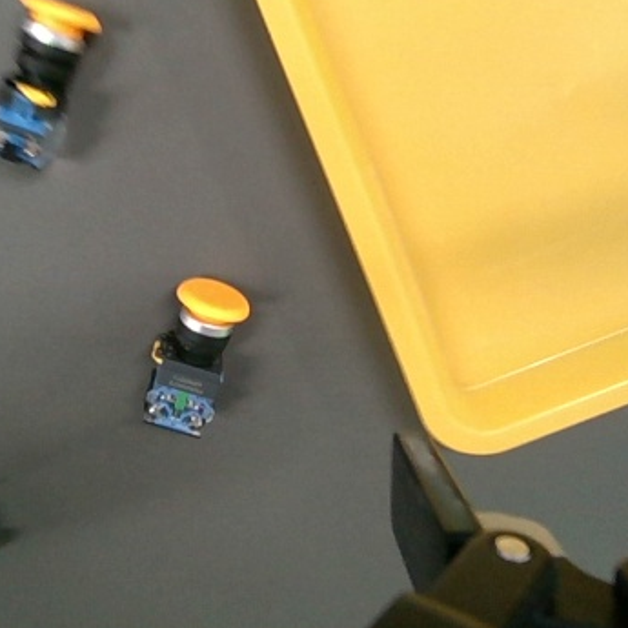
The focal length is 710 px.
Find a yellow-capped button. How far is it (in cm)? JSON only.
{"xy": [210, 299], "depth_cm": 36.5}
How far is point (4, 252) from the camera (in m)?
0.383
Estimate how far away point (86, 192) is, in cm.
37.6
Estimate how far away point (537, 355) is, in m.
0.397
